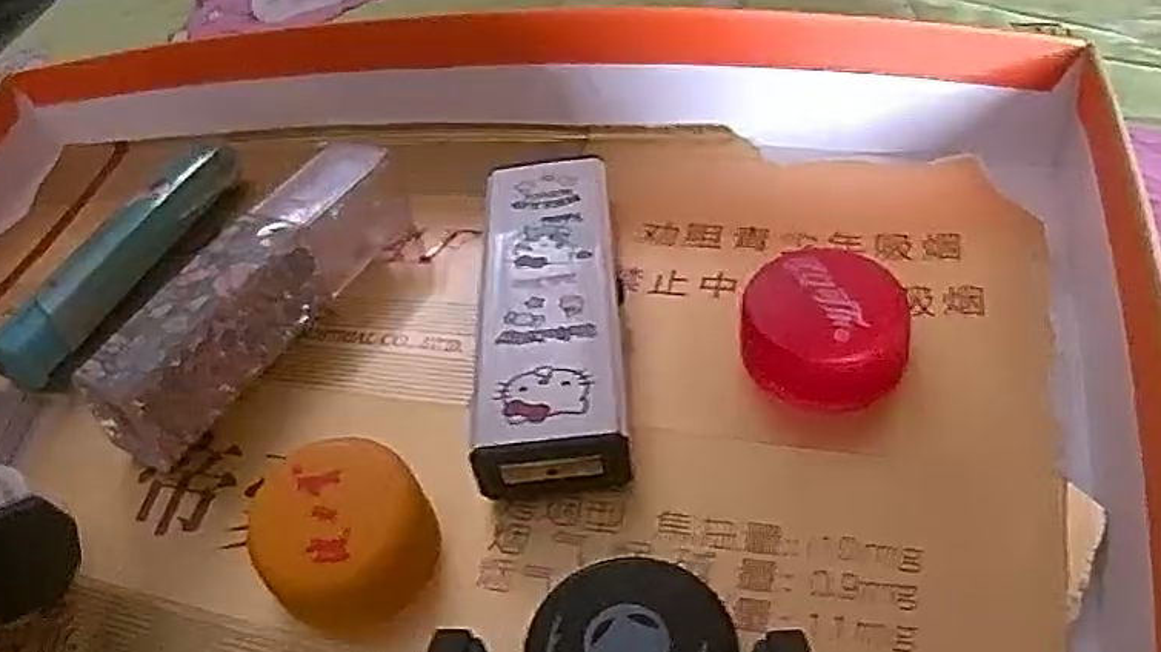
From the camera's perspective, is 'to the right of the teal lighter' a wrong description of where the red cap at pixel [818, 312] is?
no
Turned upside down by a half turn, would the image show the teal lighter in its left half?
no
